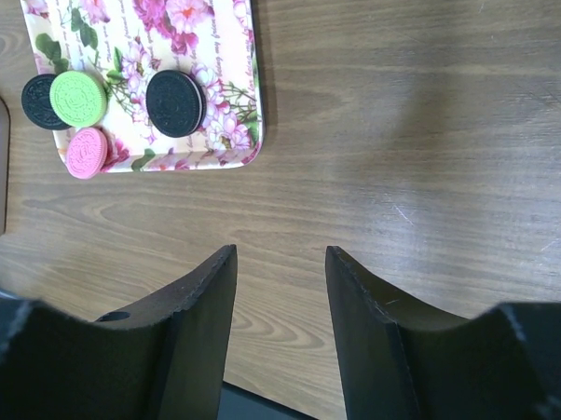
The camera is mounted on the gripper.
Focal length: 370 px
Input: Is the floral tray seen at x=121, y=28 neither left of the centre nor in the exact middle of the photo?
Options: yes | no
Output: no
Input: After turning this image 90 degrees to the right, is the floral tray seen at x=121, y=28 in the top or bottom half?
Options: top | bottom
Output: top
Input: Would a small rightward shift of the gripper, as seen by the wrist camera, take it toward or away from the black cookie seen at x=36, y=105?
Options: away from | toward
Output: away from
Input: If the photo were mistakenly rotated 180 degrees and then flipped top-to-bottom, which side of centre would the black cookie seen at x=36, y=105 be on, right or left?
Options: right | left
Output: right
